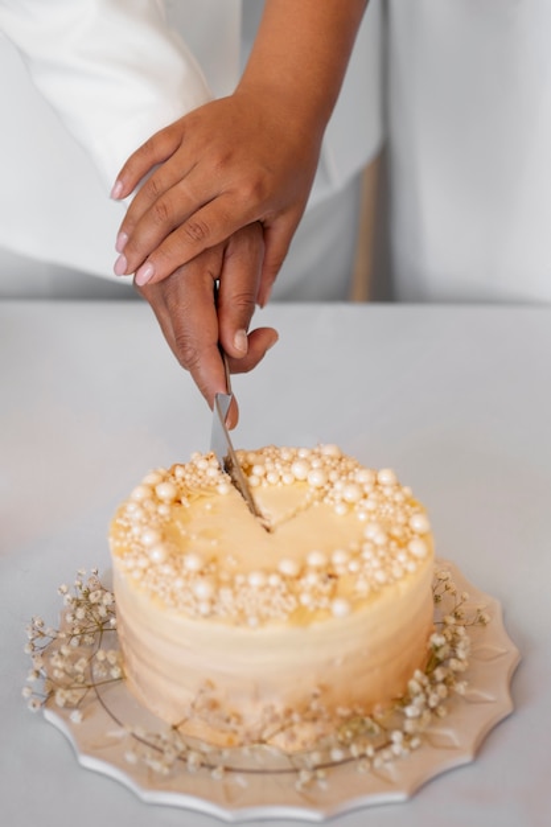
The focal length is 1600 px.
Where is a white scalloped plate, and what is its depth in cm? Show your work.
Position in the image: (278, 782)
Edges: (79, 762), (512, 707)
Apparent span = sqrt((512 - 79)^2 + (762 - 707)^2) = 436 px
True span ≈ 26.4 cm
Depth = focal length * true span / apparent span = 1600 * 26.4 / 436 = 96.9 cm
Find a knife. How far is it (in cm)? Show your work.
Position in the image: (227, 447)
Edges: (221, 348), (267, 530)
Apparent span = sqrt((267 - 221)^2 + (530 - 348)^2) = 188 px
True span ≈ 12.9 cm
Depth = focal length * true span / apparent span = 1600 * 12.9 / 188 = 109.8 cm
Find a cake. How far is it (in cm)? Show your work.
Position in the image: (271, 593)
Edges: (118, 617), (432, 570)
Apparent span = sqrt((432 - 118)^2 + (617 - 570)^2) = 317 px
True span ≈ 19.6 cm
Depth = focal length * true span / apparent span = 1600 * 19.6 / 317 = 98.9 cm
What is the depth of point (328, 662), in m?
0.963
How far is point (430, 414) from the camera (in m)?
1.404
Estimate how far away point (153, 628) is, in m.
0.981
